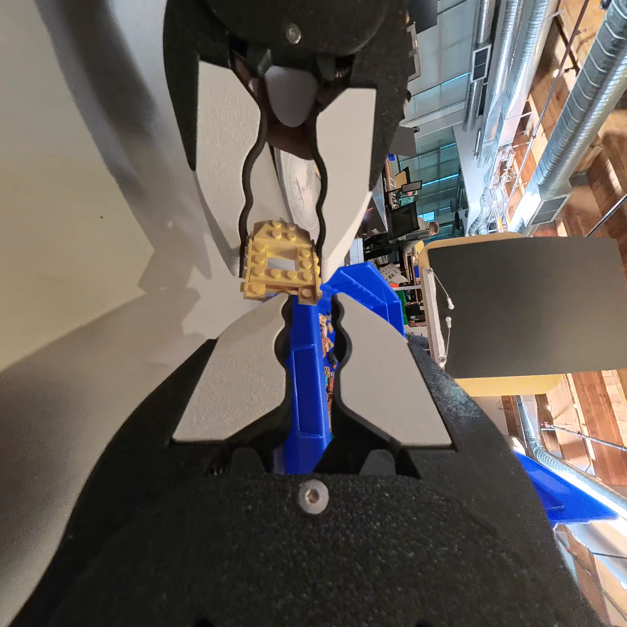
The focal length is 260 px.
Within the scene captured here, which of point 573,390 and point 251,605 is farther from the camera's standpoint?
point 573,390

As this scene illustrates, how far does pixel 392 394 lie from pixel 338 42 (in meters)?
0.134

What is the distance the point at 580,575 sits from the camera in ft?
15.014

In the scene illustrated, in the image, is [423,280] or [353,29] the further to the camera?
[423,280]

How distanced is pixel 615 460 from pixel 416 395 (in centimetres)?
612.8

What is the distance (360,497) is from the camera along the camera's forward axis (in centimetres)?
5.0

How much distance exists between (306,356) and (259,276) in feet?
0.392

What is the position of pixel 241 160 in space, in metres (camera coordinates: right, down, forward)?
(-0.034, -0.071, 0.122)

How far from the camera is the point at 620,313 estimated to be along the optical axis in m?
0.553

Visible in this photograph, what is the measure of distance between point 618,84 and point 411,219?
200.4 centimetres

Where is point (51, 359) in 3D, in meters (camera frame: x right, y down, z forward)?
(-0.106, 0.019, 0.107)

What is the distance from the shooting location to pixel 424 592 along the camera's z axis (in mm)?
40

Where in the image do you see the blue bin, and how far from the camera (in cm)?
[307, 380], 22.9 cm

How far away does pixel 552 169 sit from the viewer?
3.214m

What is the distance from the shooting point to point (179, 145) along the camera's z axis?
0.183m

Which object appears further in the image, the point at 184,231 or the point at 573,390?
the point at 573,390

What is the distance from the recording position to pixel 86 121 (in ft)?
0.427

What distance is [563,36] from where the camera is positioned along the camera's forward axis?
360.5 centimetres
